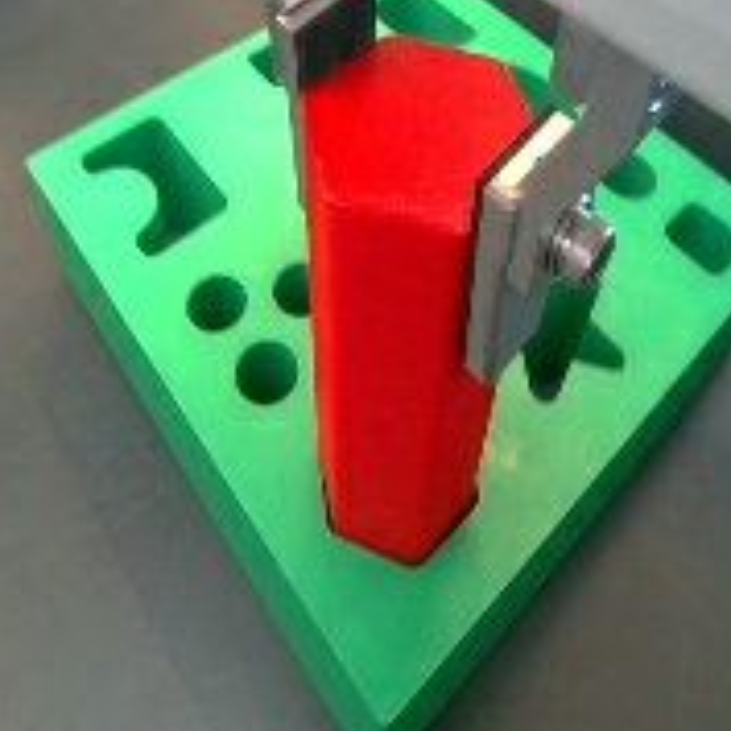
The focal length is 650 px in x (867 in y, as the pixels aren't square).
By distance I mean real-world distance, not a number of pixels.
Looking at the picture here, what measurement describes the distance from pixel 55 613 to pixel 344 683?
0.114m

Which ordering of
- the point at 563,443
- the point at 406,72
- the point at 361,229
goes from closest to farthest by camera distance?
the point at 361,229, the point at 406,72, the point at 563,443

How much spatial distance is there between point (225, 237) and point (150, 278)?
0.031m

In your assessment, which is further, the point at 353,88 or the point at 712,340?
the point at 712,340

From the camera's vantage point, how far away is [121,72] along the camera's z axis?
0.391 meters

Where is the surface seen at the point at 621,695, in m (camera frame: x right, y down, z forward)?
(0.089, 0.086, 0.218)

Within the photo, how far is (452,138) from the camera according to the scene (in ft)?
0.419

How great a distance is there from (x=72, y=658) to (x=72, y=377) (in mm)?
97

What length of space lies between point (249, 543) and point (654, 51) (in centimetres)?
16.7

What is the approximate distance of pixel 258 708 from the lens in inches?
8.39

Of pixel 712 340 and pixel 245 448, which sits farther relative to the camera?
pixel 712 340

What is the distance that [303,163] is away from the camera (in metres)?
0.141

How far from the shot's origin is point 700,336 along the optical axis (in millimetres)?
235

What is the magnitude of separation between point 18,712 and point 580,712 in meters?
0.189

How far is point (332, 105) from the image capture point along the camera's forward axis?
0.134 metres

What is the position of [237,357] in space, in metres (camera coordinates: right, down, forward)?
(-0.044, -0.002, 0.223)

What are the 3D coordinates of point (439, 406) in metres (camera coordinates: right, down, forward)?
(0.016, 0.007, 0.141)

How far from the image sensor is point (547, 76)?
0.311 m

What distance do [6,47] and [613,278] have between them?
0.372 meters

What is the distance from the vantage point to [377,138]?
5.01 inches

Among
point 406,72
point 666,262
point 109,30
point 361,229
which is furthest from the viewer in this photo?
point 109,30

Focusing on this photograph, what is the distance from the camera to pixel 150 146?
29.5 centimetres

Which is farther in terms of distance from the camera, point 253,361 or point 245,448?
point 253,361
